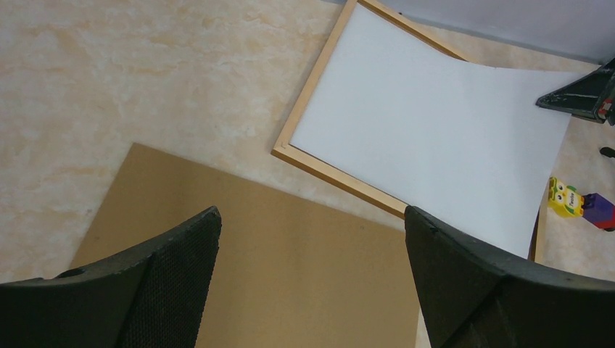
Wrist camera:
[request] What depth would a depth sensor at the camera report for point [15, 167]?
[a] 626 millimeters
[b] 333 millimeters
[reply] [b]
[request] How far is point [215, 280] from where the picture was taken?
[a] 1081 millimeters
[b] 512 millimeters
[c] 353 millimeters
[d] 744 millimeters
[reply] [c]
[request] Give me the range from the camera to point [560, 254].
[a] 507 millimeters
[b] 235 millimeters
[reply] [a]
[request] What's the range from the camera to point [272, 303]?
[a] 769 millimeters
[b] 1634 millimeters
[c] 3473 millimeters
[d] 362 millimeters
[reply] [d]
[request] Next, the distance between point [136, 102] and point [350, 242].
[a] 325 millimeters
[b] 481 millimeters
[reply] [a]
[request] How far away from the viewer does point [136, 102] sit?
[a] 179 millimeters
[b] 390 millimeters
[c] 848 millimeters
[d] 1844 millimeters
[reply] [b]
